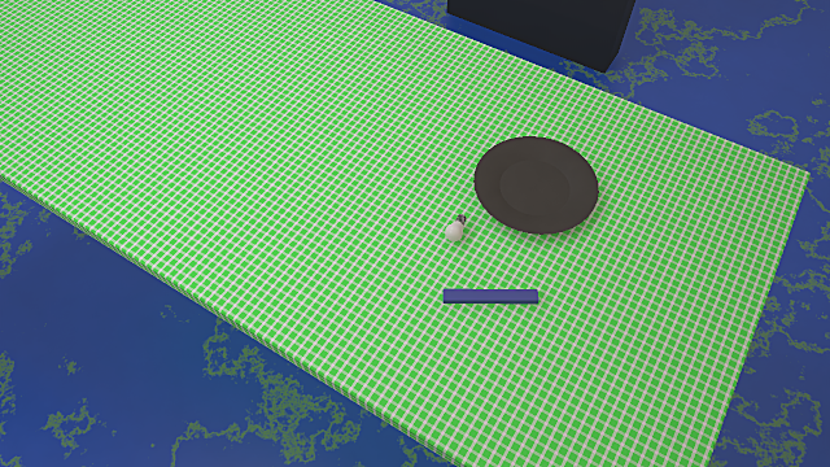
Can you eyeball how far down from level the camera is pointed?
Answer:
56°
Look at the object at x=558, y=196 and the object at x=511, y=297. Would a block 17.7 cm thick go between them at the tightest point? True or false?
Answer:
false
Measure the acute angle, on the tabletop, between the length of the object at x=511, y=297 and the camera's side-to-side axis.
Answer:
1°
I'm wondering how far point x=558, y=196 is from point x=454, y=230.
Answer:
17.4 cm
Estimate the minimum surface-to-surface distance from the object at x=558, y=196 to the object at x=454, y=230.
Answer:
3.1 cm
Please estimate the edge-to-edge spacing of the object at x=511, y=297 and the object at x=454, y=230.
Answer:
7.6 cm
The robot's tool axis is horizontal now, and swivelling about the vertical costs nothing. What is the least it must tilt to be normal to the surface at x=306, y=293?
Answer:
90°
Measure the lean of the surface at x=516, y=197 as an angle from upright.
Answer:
90°
